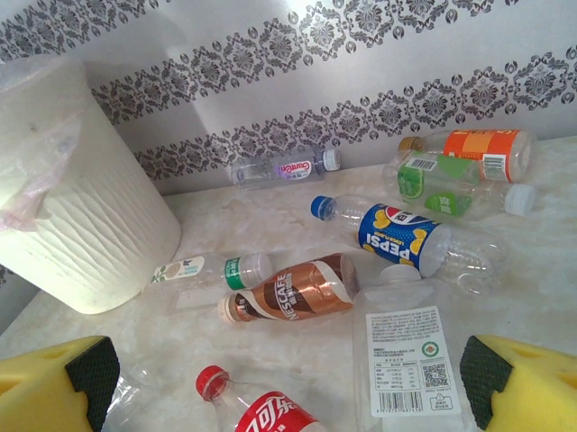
* **the blue-labelled bottle @ x=463, y=256 end-to-end length:** 0.22m
* **estimated width of the blue-labelled bottle @ x=463, y=256:** 0.05m
* **the white cap @ x=521, y=195 distance from the blue-labelled bottle @ x=463, y=256:** 0.10m
